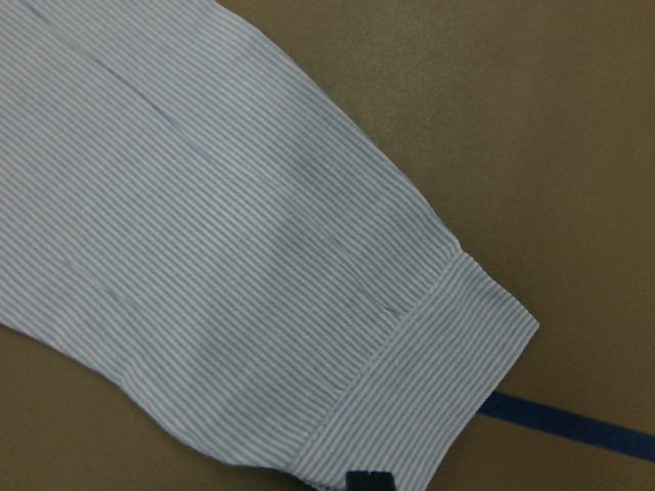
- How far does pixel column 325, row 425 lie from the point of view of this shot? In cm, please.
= 17.0
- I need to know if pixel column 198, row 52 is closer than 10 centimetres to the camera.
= no
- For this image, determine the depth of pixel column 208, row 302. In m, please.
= 0.179
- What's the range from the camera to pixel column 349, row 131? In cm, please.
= 19.3
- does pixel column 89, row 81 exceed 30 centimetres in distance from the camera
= no
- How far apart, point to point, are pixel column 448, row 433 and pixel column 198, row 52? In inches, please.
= 7.1
